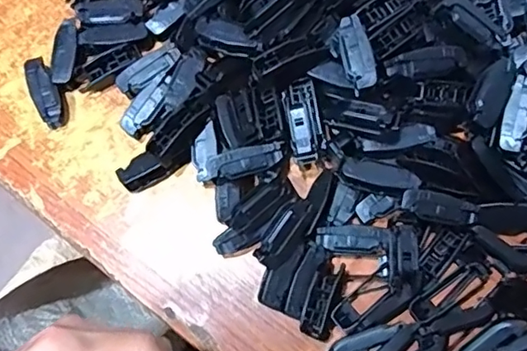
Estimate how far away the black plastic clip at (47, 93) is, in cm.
38.0
